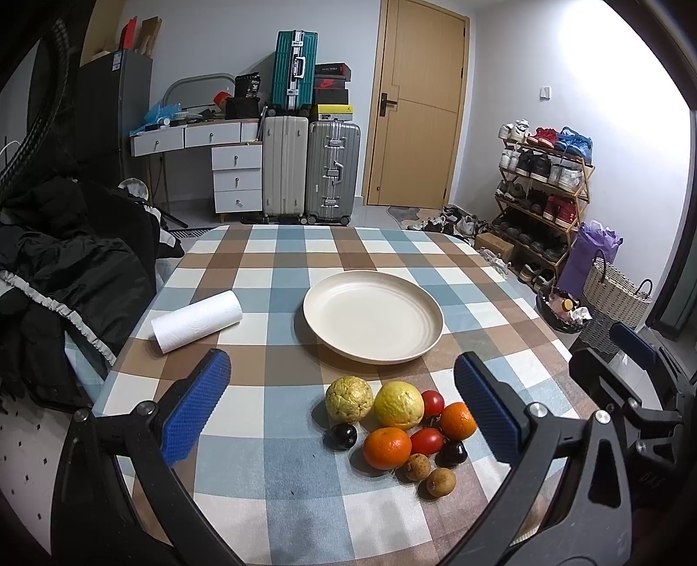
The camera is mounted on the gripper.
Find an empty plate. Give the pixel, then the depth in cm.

(373,322), 44.3 cm

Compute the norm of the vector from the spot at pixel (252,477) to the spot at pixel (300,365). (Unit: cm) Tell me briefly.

approx 17.5 cm

